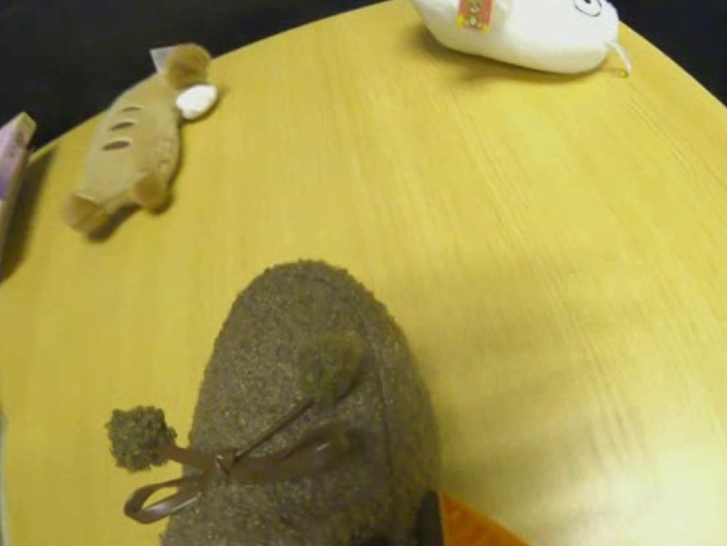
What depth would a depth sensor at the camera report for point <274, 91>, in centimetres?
50.8cm

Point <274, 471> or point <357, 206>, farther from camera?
Point <357, 206>

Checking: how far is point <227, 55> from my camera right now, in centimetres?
62.8cm

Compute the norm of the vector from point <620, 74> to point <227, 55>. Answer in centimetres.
52.0cm

